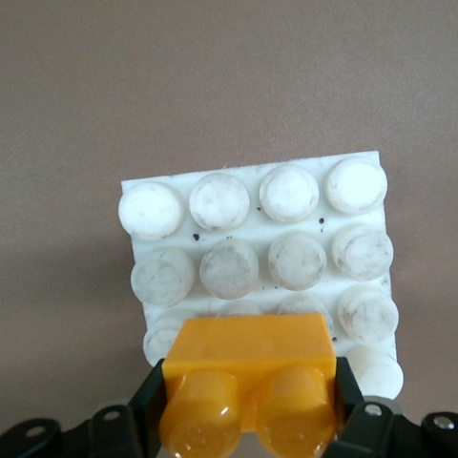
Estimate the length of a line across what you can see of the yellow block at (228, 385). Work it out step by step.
Real size: about 6.0 cm
Opposite edges: (166, 385), (333, 385)
Size in the image = 333 - 166 = 167 px
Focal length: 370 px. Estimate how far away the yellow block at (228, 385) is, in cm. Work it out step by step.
Depth = focal length * real size / size in the image = 370 * 6.0 / 167 = 13.3 cm
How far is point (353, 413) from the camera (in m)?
0.111
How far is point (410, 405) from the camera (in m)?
0.208
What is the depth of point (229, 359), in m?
0.133
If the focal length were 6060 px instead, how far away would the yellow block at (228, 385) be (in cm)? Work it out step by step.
Depth = focal length * real size / size in the image = 6060 * 6.0 / 167 = 217.7 cm
